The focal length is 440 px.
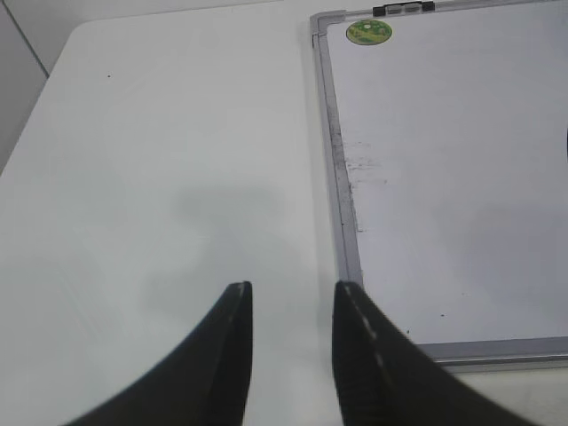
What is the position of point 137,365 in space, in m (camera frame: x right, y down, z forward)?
(-0.109, 0.124, 0.326)

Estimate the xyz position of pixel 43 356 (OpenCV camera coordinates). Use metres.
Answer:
(-0.184, 0.121, 0.337)

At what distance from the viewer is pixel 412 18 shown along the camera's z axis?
552 mm

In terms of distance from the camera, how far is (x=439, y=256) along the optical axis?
1.141 feet

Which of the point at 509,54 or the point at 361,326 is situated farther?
the point at 509,54

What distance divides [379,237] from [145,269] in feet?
0.661

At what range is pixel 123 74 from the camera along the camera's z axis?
0.556 m

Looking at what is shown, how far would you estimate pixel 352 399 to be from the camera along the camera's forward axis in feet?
0.305

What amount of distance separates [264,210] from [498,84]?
283mm

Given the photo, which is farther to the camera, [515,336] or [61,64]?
[61,64]

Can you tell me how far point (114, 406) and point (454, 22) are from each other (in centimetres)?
58.1

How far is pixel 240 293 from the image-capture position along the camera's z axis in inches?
4.20

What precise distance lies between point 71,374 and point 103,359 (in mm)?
24

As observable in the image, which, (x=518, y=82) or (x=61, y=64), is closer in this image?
(x=518, y=82)

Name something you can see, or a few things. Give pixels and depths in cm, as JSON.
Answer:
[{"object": "white table", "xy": [160, 134], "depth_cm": 48.0}]

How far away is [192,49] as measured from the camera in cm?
57.6

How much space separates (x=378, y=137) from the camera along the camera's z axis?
1.428 feet

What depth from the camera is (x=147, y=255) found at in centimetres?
38.5
